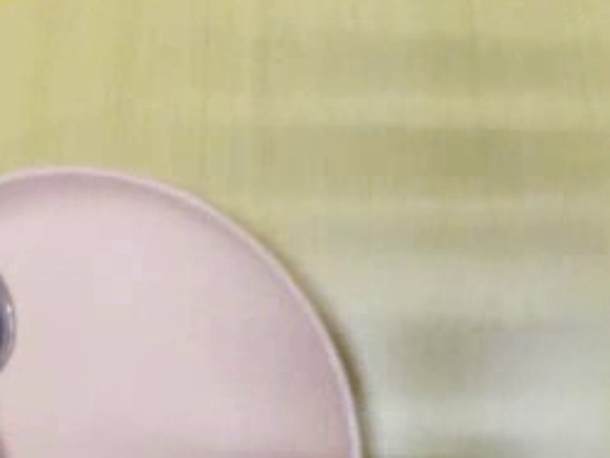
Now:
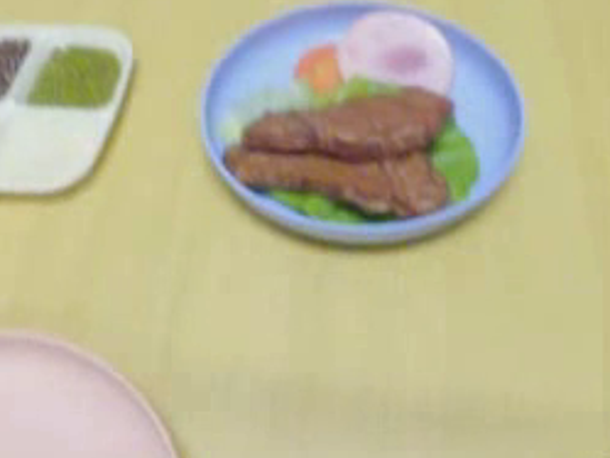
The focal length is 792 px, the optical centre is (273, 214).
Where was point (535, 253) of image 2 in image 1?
out of view
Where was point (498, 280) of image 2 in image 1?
out of view
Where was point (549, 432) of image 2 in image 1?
out of view
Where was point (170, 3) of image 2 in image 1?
out of view
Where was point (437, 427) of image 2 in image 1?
out of view
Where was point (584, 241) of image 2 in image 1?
out of view
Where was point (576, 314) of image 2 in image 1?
out of view
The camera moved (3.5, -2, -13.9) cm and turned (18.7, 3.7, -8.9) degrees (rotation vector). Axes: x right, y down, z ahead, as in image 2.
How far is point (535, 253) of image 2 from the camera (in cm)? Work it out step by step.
Match in image 1: out of view, so can't triangulate
Depth: about 44.9 cm
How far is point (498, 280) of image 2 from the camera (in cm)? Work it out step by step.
Match in image 1: out of view, so can't triangulate
Depth: about 43.9 cm
